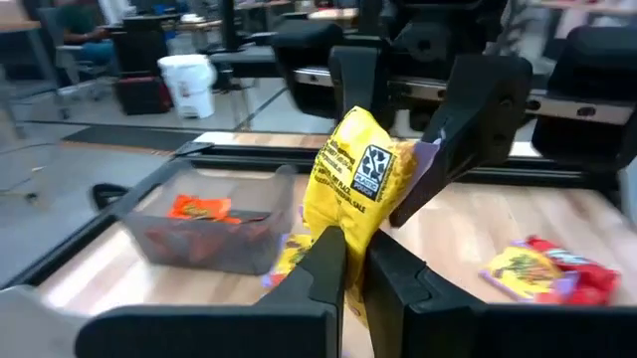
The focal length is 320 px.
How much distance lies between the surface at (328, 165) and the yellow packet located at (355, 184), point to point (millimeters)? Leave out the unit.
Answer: 12
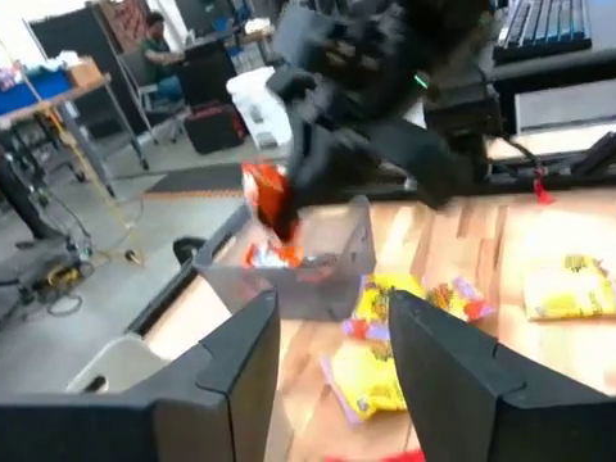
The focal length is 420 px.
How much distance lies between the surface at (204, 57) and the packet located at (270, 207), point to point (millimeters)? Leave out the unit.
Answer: 4292
